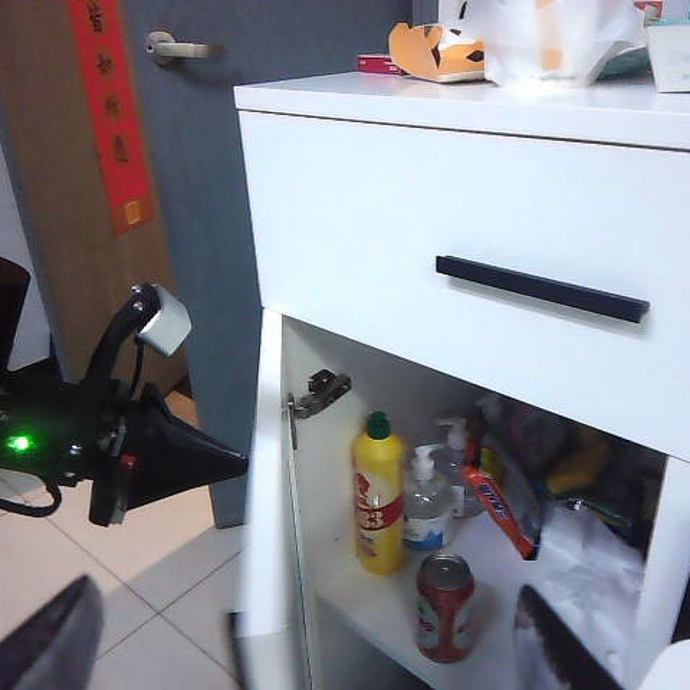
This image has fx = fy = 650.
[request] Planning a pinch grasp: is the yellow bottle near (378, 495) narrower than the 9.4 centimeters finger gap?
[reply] yes
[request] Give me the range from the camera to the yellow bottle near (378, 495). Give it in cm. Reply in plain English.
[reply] Close to 80.4 centimeters.
